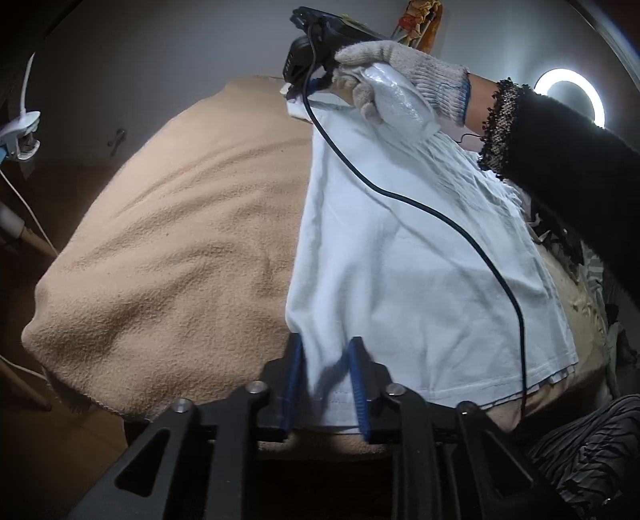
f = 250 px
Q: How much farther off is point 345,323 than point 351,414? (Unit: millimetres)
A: 23
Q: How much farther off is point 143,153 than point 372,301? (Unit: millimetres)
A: 23
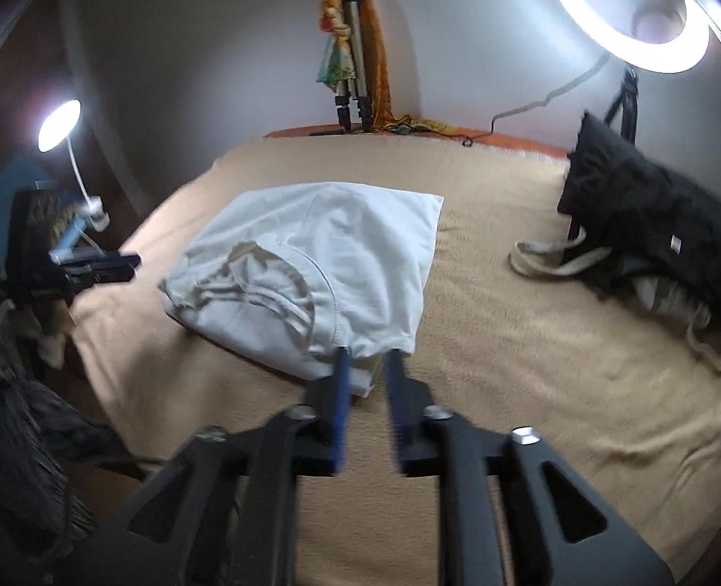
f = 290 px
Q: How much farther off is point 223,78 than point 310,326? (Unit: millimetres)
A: 357
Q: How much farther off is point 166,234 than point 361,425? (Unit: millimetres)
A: 208
